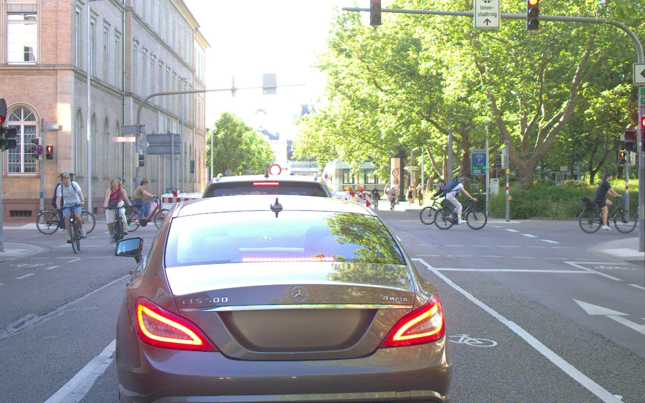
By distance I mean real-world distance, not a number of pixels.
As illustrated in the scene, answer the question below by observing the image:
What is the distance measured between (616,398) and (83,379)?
13.4 feet

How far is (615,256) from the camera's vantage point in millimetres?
25875

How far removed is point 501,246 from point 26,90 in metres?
23.3

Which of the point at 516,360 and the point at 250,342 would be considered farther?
the point at 516,360

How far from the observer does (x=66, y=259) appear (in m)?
24.0

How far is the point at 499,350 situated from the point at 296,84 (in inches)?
1480

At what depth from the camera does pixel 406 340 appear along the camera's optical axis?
5838 mm

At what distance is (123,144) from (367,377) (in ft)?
162

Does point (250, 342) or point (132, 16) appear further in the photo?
point (132, 16)

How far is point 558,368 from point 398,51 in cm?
6938

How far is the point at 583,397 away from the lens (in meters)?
8.37

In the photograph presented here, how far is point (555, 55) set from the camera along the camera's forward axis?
5479cm

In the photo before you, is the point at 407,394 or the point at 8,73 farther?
the point at 8,73

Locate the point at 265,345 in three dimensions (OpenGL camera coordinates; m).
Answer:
(-0.27, -0.73, -5.72)

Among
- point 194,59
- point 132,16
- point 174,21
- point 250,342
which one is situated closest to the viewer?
point 250,342

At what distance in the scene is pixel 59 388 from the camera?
8.79m

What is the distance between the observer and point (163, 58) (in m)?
65.4

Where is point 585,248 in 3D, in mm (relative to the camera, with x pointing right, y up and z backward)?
(6525, -1244, -28371)

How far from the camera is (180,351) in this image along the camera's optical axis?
5.70 metres

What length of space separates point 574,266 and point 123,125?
34692 mm

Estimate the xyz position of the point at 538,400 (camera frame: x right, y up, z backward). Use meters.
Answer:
(1.55, -1.44, -8.21)

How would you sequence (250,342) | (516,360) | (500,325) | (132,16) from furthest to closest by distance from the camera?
(132,16) → (500,325) → (516,360) → (250,342)

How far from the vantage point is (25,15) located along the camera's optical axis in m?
44.9
